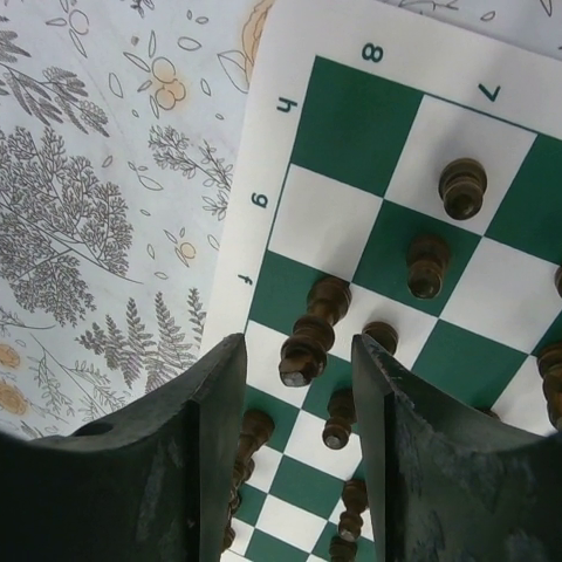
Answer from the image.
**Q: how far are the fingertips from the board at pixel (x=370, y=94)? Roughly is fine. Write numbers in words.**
eighty-six millimetres

